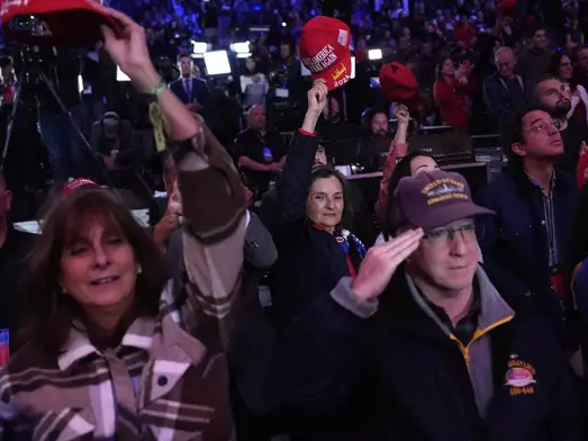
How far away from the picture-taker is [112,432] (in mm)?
1813

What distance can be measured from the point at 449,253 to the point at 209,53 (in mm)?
12848

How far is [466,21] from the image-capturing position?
14971mm

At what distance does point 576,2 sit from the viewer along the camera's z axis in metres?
12.7

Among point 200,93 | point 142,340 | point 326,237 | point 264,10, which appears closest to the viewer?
point 142,340

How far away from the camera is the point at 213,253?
180cm

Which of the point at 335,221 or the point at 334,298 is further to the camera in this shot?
the point at 335,221

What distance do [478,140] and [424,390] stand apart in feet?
24.1

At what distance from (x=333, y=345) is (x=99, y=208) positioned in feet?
2.25

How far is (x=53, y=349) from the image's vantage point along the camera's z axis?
1.87 metres

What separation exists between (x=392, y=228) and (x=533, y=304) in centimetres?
44

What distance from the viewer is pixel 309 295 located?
10.6 ft

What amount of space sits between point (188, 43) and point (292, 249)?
14.0 m

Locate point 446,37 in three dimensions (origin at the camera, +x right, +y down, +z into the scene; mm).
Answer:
(2934, -3506, 14859)

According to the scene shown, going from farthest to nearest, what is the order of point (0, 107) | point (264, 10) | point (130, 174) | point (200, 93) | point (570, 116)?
point (264, 10) > point (200, 93) > point (0, 107) > point (130, 174) > point (570, 116)

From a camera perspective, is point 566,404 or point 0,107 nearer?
point 566,404

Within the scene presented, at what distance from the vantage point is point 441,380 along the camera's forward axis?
6.38 ft

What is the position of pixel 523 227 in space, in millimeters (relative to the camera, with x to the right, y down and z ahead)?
(1097, 35, 3698)

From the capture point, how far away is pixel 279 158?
8.52m

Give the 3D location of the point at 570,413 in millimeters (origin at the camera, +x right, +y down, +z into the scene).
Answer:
(730, 509, 2039)

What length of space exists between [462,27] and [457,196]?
1318 centimetres

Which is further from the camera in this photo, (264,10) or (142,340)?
(264,10)

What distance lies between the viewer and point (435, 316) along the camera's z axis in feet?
6.59
